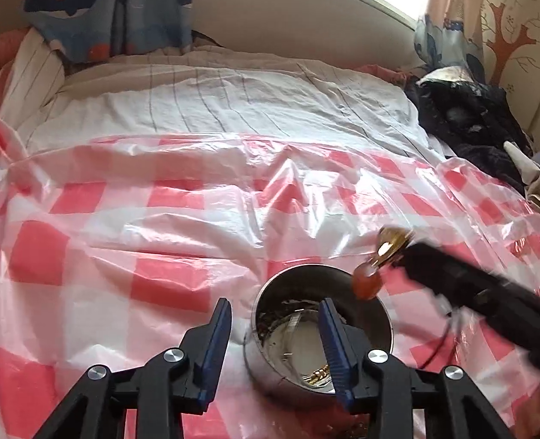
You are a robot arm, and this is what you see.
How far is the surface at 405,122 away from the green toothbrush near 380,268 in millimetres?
The camera can't see the green toothbrush from here.
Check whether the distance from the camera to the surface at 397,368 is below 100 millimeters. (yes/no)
yes
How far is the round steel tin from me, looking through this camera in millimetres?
about 172 millimeters
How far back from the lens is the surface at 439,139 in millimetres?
about 654 millimeters
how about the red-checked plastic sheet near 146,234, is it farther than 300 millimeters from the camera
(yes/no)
no
